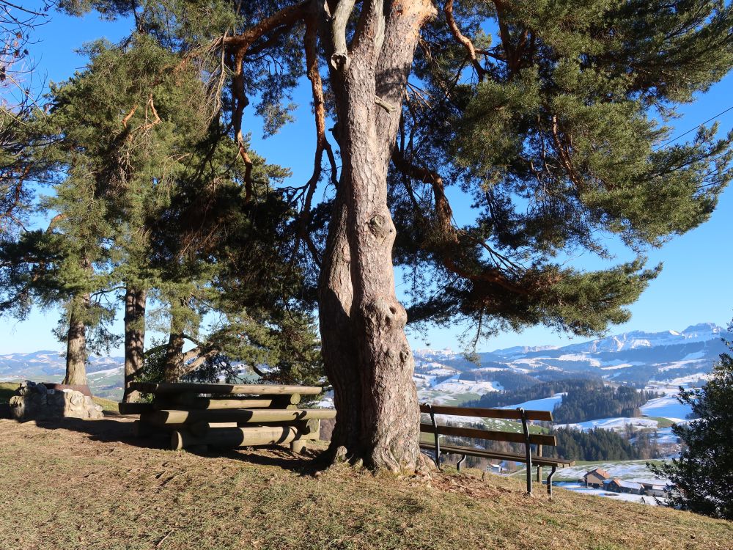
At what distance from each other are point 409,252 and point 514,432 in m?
4.29

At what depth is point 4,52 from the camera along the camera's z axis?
3688 millimetres

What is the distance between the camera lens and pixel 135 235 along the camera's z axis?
1043 cm

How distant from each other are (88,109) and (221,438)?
9.16 metres

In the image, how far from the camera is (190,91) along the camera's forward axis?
28.1ft

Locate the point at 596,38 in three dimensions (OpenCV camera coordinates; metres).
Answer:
(3.48, -3.58, 8.10)

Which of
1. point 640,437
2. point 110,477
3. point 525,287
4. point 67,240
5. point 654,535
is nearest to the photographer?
point 654,535

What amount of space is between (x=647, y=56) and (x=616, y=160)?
220cm

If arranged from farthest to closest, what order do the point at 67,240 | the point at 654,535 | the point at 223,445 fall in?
the point at 67,240 > the point at 223,445 > the point at 654,535

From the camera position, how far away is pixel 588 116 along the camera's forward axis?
6.93m

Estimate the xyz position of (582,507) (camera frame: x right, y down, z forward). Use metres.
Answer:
(2.31, 2.49, 5.73)

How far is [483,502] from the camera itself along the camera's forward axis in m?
4.96

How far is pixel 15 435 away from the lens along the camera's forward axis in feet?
26.6

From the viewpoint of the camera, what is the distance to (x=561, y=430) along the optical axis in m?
73.5

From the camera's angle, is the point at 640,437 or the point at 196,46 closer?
the point at 196,46

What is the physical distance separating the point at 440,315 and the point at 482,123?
3.93m

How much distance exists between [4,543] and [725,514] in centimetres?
1350

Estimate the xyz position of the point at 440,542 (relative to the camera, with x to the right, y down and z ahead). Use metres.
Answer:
(0.52, 1.88, 3.76)

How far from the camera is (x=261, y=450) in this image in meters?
7.47

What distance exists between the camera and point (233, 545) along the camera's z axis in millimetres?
3775

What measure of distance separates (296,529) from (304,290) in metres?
6.42

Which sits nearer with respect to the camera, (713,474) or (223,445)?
(223,445)

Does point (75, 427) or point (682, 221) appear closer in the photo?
point (682, 221)
